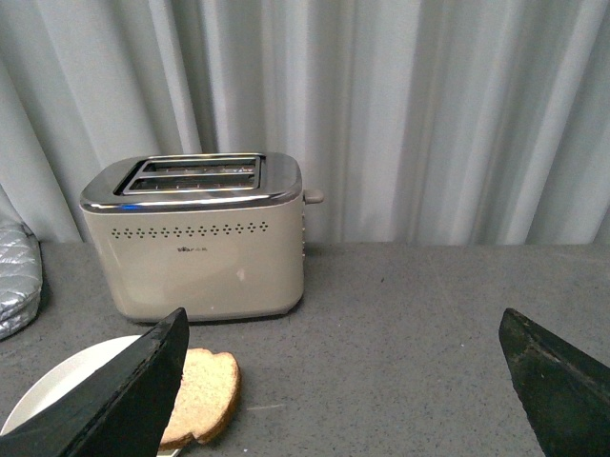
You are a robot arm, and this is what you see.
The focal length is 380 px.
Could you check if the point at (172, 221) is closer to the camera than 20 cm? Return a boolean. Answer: False
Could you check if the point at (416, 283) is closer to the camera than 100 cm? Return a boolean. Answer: True
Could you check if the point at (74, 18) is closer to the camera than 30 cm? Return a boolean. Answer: False
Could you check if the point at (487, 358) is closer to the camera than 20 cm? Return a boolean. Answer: False
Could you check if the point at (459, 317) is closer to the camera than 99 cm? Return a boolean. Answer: True
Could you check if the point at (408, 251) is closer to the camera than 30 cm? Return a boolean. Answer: False
